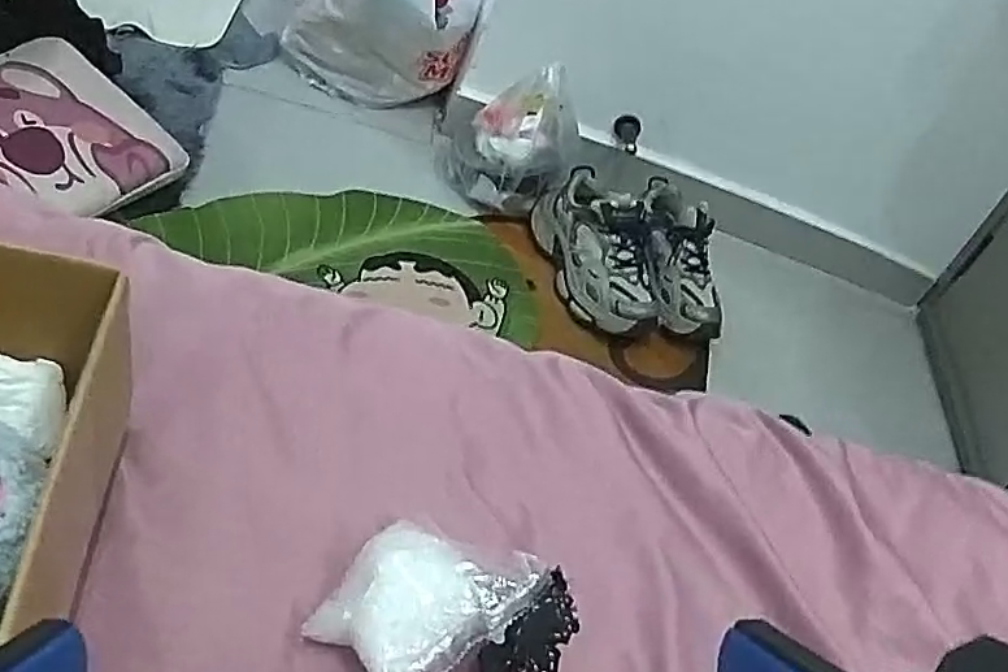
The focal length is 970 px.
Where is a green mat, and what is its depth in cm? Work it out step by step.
Pixel: (364, 245)
Edge pixels: (208, 202), (532, 290)
Size in pixels = √((532 − 208)² + (290 − 202)²) = 336 px
Physical size ≈ 42.1 cm
Depth = focal length × physical size ÷ size in pixels = 970 × 42.1 ÷ 336 = 121.5 cm
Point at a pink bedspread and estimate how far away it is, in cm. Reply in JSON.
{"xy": [417, 442], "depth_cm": 44.7}
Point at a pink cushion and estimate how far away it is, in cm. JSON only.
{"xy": [26, 142], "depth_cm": 99.2}
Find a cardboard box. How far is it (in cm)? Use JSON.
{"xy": [78, 442], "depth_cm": 30.5}
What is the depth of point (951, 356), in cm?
139.8
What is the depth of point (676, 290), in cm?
120.1
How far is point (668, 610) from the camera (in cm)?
42.6
